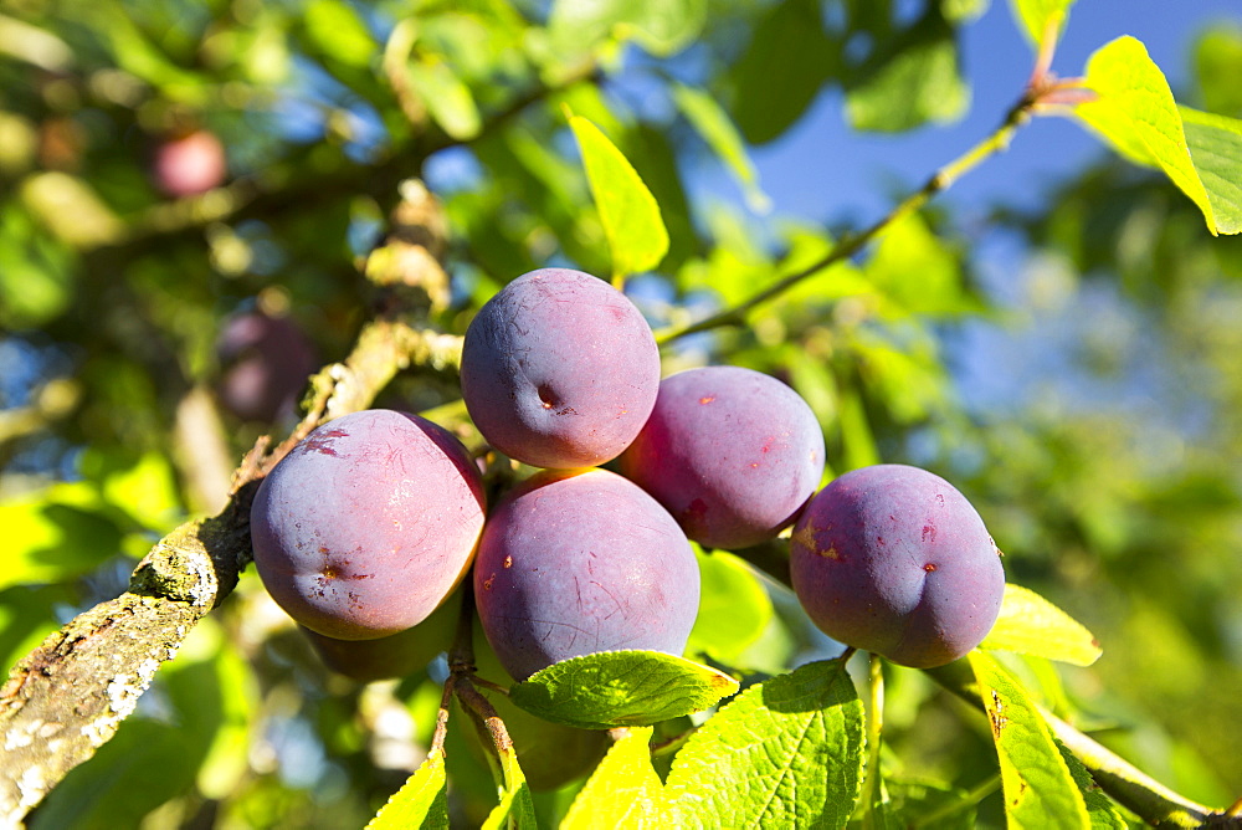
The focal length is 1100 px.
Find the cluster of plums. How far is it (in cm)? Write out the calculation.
Pixel: (605, 523)
Edge pixels: (263, 486), (984, 529)
Size in pixels = sqrt((984 - 263)**2 + (529 - 486)**2) = 722 px
Physical size ~ 12.6 cm
Distance = focal length * physical size / size in pixels = 1100 * 12.6 / 722 = 19.2 cm
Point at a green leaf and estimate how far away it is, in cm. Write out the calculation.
Pixel: (621, 688)
Edge pixels: (509, 696), (735, 684)
Size in pixels = sqrt((735 - 509)**2 + (696 - 684)**2) = 226 px
Physical size ~ 3.6 cm
Distance = focal length * physical size / size in pixels = 1100 * 3.6 / 226 = 17.5 cm
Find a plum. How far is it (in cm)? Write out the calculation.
Pixel: (368, 523)
Edge pixels: (278, 603), (460, 444)
Size in pixels = sqrt((460 - 278)**2 + (603 - 444)**2) = 242 px
Physical size ~ 4.1 cm
Distance = focal length * physical size / size in pixels = 1100 * 4.1 / 242 = 18.6 cm
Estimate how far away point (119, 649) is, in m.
0.17
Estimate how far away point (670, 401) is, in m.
0.22
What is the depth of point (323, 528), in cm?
18.1
